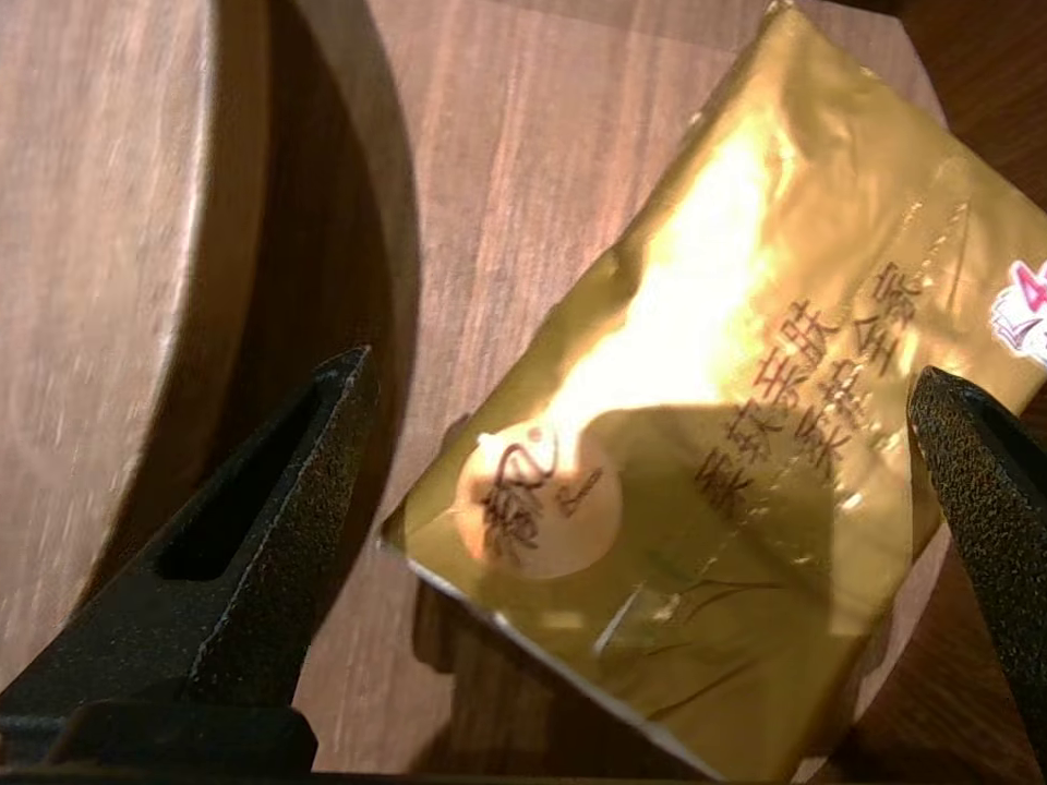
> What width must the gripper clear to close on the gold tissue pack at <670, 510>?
Approximately 82 millimetres.
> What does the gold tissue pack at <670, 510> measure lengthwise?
around 128 millimetres
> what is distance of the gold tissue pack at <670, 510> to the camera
Around 131 millimetres.
